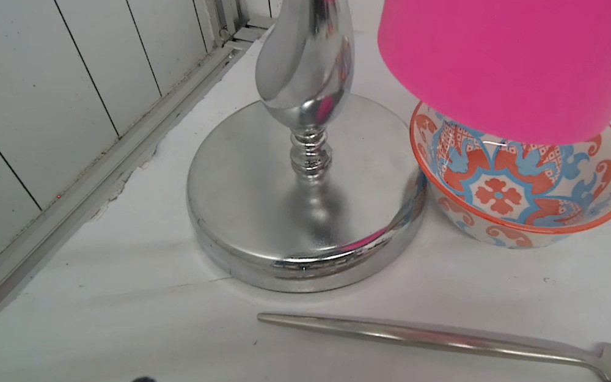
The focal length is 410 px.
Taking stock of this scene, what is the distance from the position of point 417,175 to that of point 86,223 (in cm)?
19.5

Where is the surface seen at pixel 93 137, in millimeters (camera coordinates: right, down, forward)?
(-165, -42, 371)

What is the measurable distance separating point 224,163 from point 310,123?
0.225 feet

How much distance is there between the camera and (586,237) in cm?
22.1

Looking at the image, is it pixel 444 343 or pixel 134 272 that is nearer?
pixel 444 343

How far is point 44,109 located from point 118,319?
18.6 centimetres

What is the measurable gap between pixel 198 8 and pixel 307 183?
11.29 inches

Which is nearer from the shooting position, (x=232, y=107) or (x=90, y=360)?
(x=90, y=360)

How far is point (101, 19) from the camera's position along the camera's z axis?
356 millimetres

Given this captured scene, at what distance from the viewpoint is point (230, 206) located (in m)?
0.243

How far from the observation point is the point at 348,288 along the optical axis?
0.216 metres

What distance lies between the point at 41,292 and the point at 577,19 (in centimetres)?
26.0

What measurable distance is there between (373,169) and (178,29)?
0.277m

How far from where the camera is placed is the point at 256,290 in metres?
0.222

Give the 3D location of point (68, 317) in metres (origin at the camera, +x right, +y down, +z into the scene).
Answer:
(-0.110, 0.056, 0.227)

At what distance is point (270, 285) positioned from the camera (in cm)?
22.2

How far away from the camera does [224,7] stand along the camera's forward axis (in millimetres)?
459

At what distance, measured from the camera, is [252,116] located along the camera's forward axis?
0.970 ft

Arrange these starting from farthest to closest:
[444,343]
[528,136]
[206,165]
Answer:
[206,165] > [444,343] > [528,136]

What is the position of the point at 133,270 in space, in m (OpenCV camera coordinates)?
(-0.086, 0.038, 0.240)

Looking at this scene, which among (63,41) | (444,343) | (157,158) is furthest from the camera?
(63,41)

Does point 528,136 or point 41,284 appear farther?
point 41,284

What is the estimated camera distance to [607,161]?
202 millimetres
